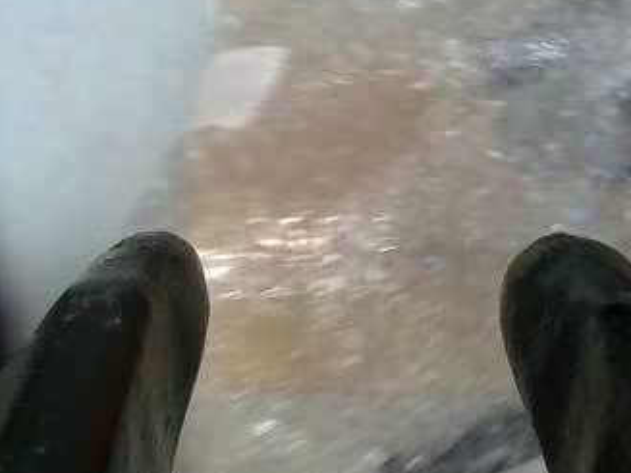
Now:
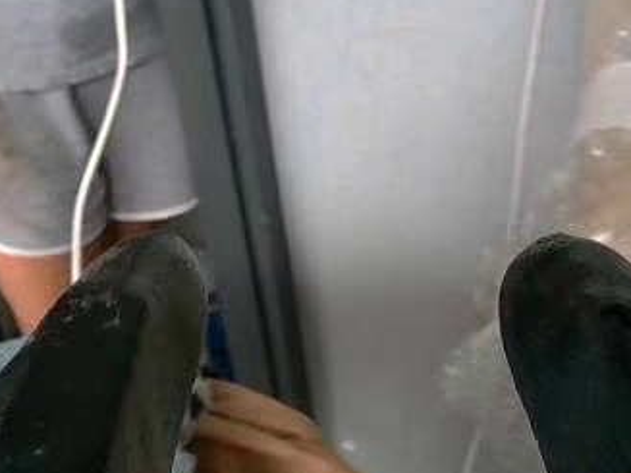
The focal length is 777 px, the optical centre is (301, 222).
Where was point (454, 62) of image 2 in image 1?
[144, 56]
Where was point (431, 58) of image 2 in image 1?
[120, 52]
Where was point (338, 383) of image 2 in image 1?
hidden
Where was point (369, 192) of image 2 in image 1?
[66, 197]
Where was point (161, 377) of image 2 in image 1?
on the gripper
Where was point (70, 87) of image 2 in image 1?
out of view
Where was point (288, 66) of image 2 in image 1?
out of view
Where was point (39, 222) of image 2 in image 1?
out of view
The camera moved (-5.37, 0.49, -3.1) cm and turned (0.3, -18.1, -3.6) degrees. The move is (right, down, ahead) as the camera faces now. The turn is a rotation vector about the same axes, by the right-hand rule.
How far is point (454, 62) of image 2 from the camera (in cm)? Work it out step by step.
Match in image 1: (144, 56)
Lens distortion: small
Corrected for the turn = (144, 56) rotated by (-0.3, 18.1, 3.6) degrees = (402, 60)
Shift in x = 402 - 454 = -52 px
Pixels from centre = 402 - 301 = 101 px
Depth = (focal length * move right - pixels from centre * move ahead) / shift = (777 * (-5.37) - 101 * (-3.1)) / (-52) = (-4172.49 - (-313.1)) / (-52) = -3859.39 / (-52) = 74.2 cm
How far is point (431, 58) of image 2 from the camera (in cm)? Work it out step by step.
Match in image 1: (120, 52)
Lens distortion: small
Corrected for the turn = (120, 52) rotated by (-0.3, 18.1, 3.6) degrees = (379, 57)
Shift in x = 379 - 431 = -52 px
Pixels from centre = 379 - 301 = 78 px
Depth = (focal length * move right - pixels from centre * move ahead) / shift = (777 * (-5.37) - 78 * (-3.1)) / (-52) = (-4172.49 - (-241.8)) / (-52) = -3930.69 / (-52) = 75.6 cm
